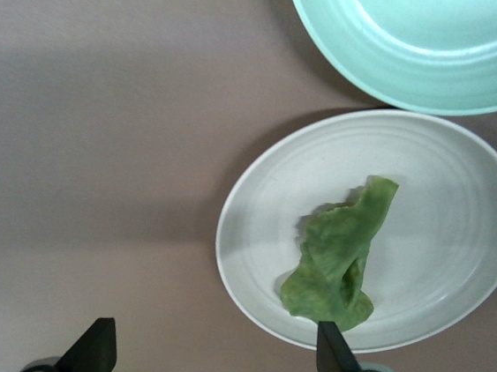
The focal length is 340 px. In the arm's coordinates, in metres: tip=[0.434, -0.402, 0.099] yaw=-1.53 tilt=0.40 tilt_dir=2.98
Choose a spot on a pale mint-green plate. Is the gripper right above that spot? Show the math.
Pale mint-green plate: at (436, 54)
Spot straight below the gripper: (233, 239)
Gap right in the image ≈ 0.112 m
Gap up in the image ≈ 0.120 m
Image right, in the arm's axes = (cos(yaw), sin(yaw)) = (cos(-1.53), sin(-1.53)) = (0.041, -0.999)
Image up, in the arm's axes = (-sin(yaw), cos(yaw)) = (0.999, 0.041)
Move = gap right × image right + gap up × image up = 0.112 × (0.041, -0.999) + 0.120 × (0.999, 0.041) = (0.124, -0.107) m
Goal = tip + move = (0.434, -0.402) + (0.124, -0.107) = (0.558, -0.509) m
Length of the move = √(0.124² + (-0.107)²) = 0.164 m
Lined up (within 0.02 m)? 0.164 ≥ 0.02, so no
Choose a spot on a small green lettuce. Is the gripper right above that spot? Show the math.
Small green lettuce: at (322, 288)
Spot straight below the gripper: (233, 239)
Gap right in the image ≈ 0.063 m
Gap up in the image ≈ -0.029 m
Image right, in the arm's axes = (cos(yaw), sin(yaw)) = (cos(-1.53), sin(-1.53)) = (0.041, -0.999)
Image up, in the arm's axes = (-sin(yaw), cos(yaw)) = (0.999, 0.041)
Move = gap right × image right + gap up × image up = 0.063 × (0.041, -0.999) + (-0.029) × (0.999, 0.041) = (-0.026, -0.064) m
Goal = tip + move = (0.434, -0.402) + (-0.026, -0.064) = (0.408, -0.466) m
Length of the move = √((-0.026)² + (-0.064)²) = 0.069 m
Lined up (within 0.02 m)? 0.069 ≥ 0.02, so no
